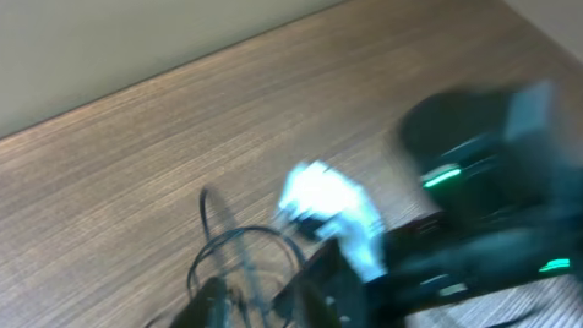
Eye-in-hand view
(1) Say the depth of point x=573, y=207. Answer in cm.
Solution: 20.8 cm, roughly.
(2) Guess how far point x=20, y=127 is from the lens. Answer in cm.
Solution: 46.8 cm or so.
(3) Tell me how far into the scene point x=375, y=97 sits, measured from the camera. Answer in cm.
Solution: It's 63.0 cm away.
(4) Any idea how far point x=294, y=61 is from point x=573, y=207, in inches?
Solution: Approximately 18.8 in.
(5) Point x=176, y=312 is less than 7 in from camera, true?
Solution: No.
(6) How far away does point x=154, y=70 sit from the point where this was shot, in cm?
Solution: 55.3 cm.
